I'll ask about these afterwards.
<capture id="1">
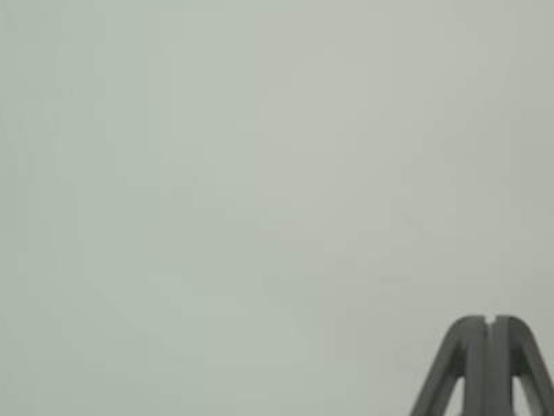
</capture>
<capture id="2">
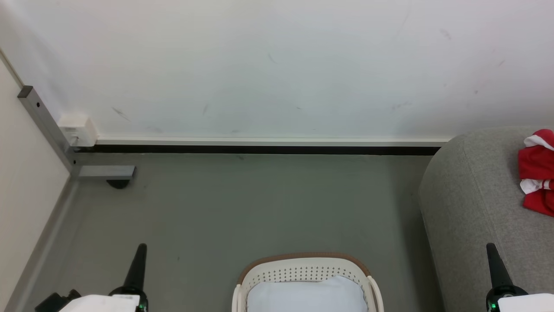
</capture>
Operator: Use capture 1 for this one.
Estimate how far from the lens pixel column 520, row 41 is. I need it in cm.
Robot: Along the camera's viewing axis, pixel column 520, row 41 is 63.0 cm out.
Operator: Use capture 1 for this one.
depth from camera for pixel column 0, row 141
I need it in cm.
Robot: In camera coordinates, pixel column 0, row 141 has a depth of 76.9 cm.
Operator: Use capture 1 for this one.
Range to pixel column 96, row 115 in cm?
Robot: The camera is separated from pixel column 96, row 115 by 73.9 cm.
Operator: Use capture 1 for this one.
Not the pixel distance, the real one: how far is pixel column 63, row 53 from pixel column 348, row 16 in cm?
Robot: distance from pixel column 63, row 53 to pixel column 348, row 16 is roughly 26.3 cm
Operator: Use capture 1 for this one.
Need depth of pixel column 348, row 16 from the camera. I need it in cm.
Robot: Pixel column 348, row 16 lies at roughly 65.3 cm from the camera.
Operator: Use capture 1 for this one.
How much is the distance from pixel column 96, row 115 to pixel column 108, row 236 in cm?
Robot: Going straight from pixel column 96, row 115 to pixel column 108, row 236 covers 13.1 cm.
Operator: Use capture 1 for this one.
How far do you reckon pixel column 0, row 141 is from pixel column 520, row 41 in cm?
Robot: From pixel column 0, row 141 to pixel column 520, row 41 it is 51.3 cm.
